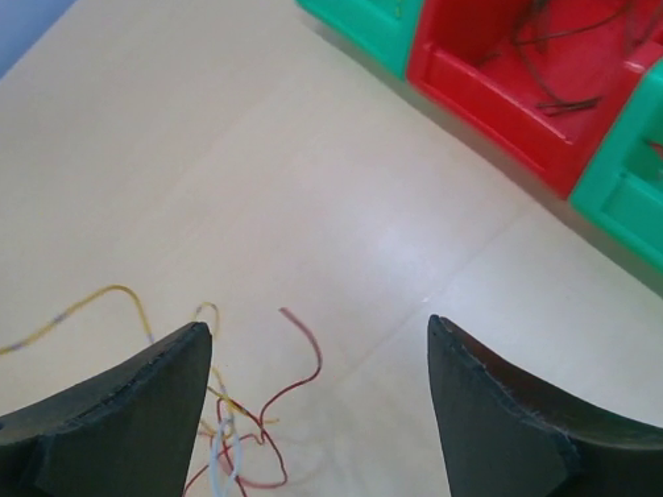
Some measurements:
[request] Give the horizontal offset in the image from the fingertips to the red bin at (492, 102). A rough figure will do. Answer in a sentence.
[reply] Lining my fingers up with the red bin at (492, 102) takes a sideways move of 9 cm to the right.
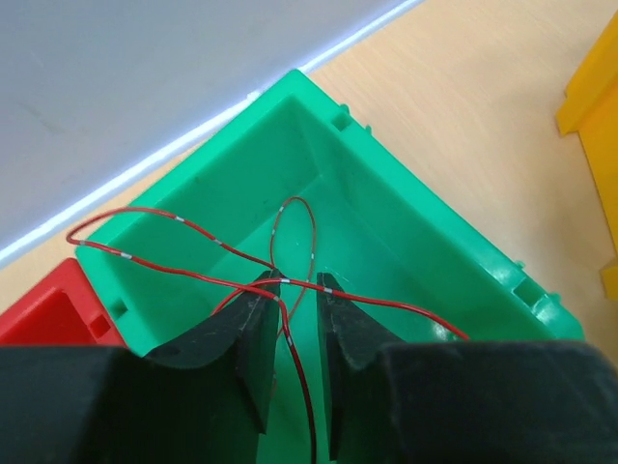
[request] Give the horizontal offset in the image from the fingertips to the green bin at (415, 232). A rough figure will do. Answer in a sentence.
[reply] Lining my fingers up with the green bin at (415, 232) takes a sideways move of 5 cm to the right.
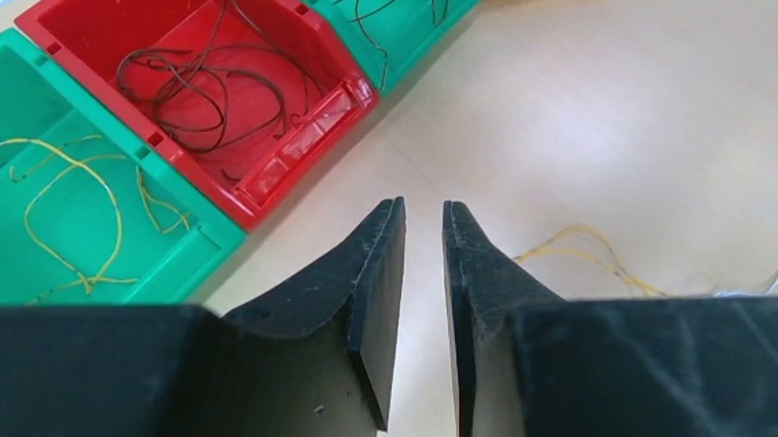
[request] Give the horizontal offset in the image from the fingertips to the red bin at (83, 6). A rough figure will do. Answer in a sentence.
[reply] Lining my fingers up with the red bin at (83, 6) takes a sideways move of 22 cm to the left.
